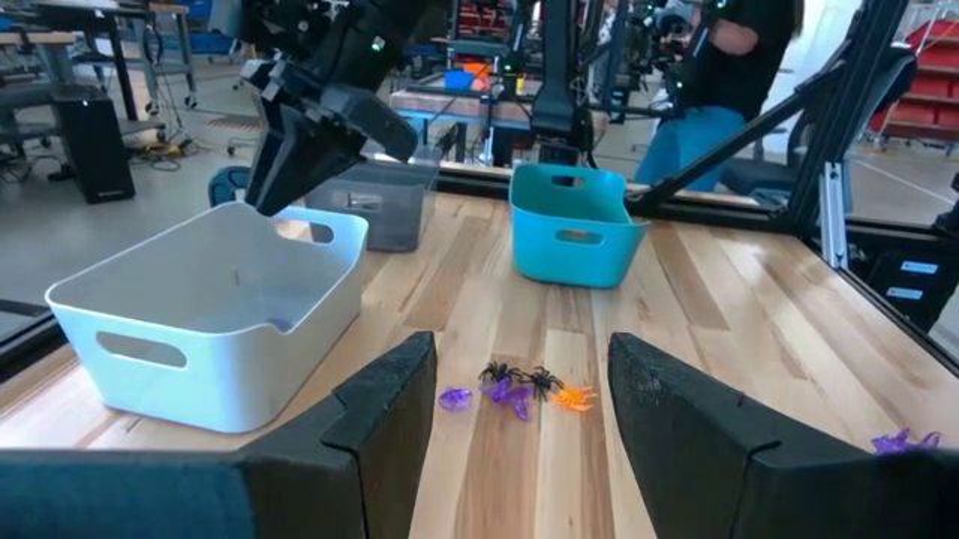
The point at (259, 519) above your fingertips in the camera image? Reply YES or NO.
NO.
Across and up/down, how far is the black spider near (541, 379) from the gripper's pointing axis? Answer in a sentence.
Shift 1.3 inches right and 5.8 inches down.
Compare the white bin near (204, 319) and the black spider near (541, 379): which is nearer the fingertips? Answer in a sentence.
The black spider sits closer.
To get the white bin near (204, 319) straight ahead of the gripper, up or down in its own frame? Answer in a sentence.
Go down.
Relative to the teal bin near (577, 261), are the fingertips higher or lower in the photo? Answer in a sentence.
In the photo, the fingertips appear lower than the teal bin near (577, 261).
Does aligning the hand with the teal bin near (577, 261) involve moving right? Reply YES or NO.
YES.
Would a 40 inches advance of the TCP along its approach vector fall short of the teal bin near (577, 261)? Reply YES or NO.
NO.
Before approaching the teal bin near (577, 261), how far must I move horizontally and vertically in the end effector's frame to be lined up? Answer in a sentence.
It's 3.3 inches right and 3.9 inches down.
